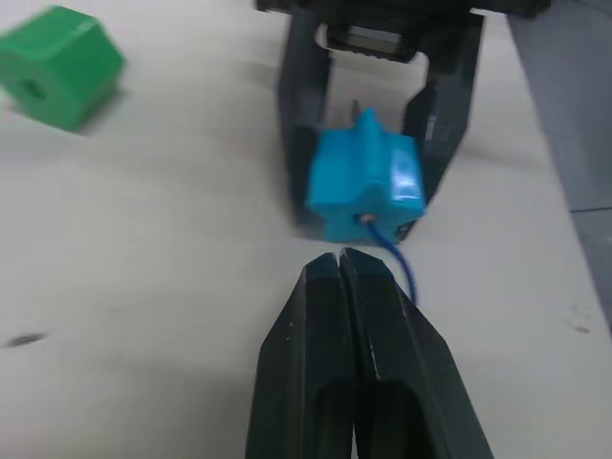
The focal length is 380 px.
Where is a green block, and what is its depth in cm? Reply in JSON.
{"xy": [60, 62], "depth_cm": 12.2}
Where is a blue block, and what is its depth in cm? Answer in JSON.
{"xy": [366, 167], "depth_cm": 10.4}
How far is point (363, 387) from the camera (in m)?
0.06
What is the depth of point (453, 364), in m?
0.06
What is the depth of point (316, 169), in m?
0.11
